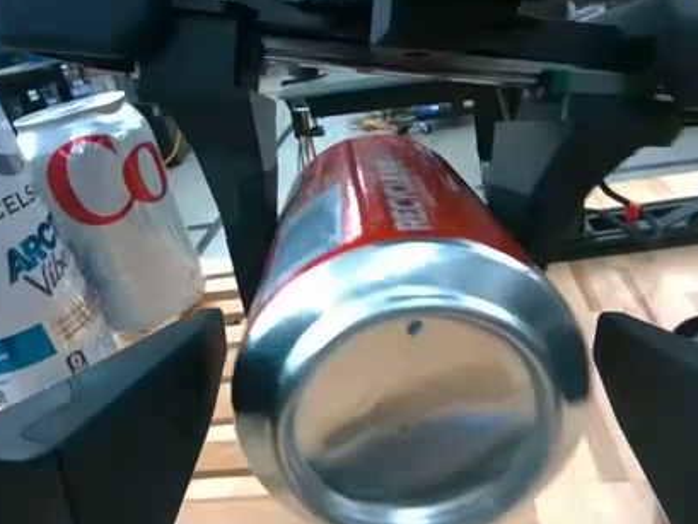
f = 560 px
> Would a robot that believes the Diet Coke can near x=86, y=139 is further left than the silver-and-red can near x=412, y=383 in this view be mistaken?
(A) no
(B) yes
A
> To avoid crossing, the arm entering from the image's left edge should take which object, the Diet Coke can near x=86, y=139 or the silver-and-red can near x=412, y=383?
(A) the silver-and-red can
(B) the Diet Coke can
B
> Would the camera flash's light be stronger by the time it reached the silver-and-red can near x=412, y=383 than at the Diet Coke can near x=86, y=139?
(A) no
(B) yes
B
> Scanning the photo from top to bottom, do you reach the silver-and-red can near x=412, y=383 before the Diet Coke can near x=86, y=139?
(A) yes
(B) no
B
